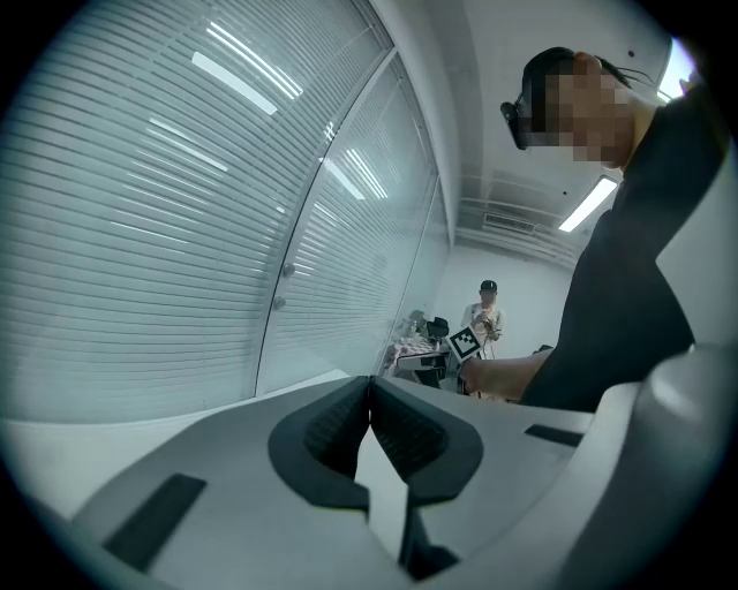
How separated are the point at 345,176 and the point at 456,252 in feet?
12.345

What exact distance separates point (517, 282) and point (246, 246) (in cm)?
461.2

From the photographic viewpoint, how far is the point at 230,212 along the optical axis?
329 mm

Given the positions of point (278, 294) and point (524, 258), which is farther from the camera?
point (524, 258)

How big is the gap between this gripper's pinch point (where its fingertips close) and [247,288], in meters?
0.480

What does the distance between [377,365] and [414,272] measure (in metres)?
1.029

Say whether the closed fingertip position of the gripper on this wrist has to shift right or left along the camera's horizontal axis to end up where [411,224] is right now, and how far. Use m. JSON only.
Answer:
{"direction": "right", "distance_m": 0.324}

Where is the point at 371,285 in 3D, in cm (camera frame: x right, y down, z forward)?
(0.7, -5.1, 108.2)

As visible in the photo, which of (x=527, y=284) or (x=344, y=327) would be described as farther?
(x=527, y=284)

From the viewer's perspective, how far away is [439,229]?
7.443ft

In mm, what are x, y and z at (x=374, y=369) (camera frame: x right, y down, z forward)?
(34, 742, 1610)

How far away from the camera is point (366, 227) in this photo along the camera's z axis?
2.780 feet

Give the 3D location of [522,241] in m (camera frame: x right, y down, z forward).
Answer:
(3.193, -1.093, 2.884)

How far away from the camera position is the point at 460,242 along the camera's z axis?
3.710m

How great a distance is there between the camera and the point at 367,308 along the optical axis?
1124mm

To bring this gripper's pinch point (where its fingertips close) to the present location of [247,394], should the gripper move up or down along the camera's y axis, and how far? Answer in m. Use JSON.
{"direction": "down", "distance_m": 0.301}

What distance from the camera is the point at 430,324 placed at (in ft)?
11.525

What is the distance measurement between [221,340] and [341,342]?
65.1cm

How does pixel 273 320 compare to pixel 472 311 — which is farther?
pixel 472 311

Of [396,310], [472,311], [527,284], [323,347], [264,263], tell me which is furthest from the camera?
[527,284]

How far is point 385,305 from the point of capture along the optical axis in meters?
1.389

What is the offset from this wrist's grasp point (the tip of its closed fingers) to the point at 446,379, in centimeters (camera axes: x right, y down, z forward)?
(16.6, 14.4, 24.5)

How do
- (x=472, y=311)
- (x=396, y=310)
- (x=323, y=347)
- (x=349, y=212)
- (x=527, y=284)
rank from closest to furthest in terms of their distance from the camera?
(x=349, y=212), (x=323, y=347), (x=396, y=310), (x=472, y=311), (x=527, y=284)

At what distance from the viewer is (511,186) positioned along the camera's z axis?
234.3 cm

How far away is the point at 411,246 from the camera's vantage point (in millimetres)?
1496

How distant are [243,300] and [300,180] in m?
0.394

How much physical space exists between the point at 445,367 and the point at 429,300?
110.73 inches
